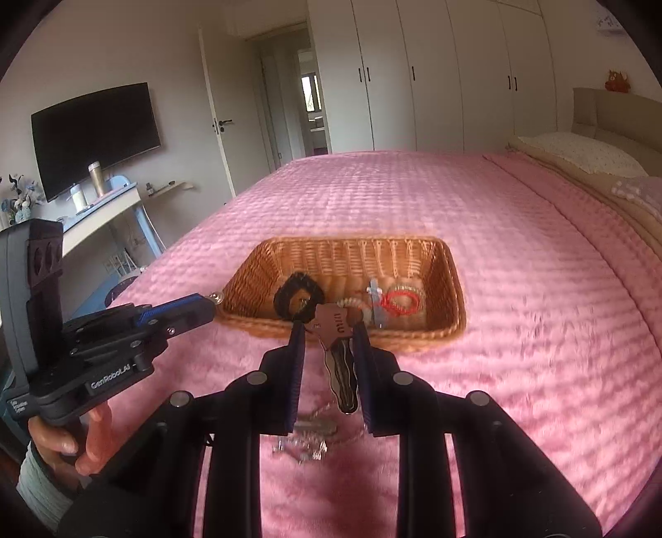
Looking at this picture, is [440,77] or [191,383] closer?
[191,383]

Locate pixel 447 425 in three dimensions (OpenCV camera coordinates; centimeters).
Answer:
(3.6, 4.8, 6.1)

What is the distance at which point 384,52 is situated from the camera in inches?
56.10

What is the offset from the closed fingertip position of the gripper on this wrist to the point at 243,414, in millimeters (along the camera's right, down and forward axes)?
(-26, 5, -68)

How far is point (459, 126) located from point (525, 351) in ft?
6.727

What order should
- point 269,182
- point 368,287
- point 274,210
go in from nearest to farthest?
point 368,287, point 274,210, point 269,182

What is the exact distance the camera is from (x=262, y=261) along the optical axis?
1.303ft

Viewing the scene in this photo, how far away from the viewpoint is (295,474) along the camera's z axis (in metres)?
0.175

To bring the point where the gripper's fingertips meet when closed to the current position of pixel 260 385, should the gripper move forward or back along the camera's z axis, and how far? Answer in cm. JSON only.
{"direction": "back", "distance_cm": 5.6}

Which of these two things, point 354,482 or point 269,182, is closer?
point 354,482

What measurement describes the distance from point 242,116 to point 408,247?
2668 millimetres

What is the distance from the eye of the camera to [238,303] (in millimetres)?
328

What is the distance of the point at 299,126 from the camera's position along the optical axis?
3550 mm

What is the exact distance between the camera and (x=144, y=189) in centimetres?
141.7

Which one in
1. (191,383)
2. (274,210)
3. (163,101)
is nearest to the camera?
(191,383)

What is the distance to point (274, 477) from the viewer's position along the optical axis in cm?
17.2

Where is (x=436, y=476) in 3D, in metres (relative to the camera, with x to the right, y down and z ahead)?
(0.024, 0.047, 0.040)

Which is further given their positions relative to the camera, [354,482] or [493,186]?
[493,186]

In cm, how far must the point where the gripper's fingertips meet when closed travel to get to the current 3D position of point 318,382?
15.7

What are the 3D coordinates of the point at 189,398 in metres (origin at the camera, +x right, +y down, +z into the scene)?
(-0.044, 0.041, 0.064)

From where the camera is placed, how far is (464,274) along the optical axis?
370mm

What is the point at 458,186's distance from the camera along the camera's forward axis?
715mm

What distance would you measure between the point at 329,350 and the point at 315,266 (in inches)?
12.12

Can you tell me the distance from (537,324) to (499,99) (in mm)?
2127

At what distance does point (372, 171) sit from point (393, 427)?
0.980 meters

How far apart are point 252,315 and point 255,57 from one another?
3.398 metres

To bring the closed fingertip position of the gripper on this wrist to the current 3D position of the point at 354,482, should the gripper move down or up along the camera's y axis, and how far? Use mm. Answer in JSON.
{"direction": "down", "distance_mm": 149}
